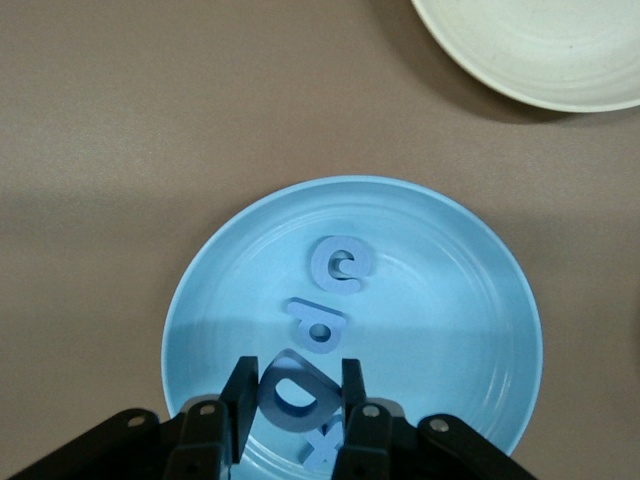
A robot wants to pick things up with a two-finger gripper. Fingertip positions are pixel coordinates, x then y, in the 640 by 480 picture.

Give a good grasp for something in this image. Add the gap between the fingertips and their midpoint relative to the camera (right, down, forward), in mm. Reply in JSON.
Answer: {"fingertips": [[295, 260], [382, 269]], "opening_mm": 49, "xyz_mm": [9, 11, 213]}

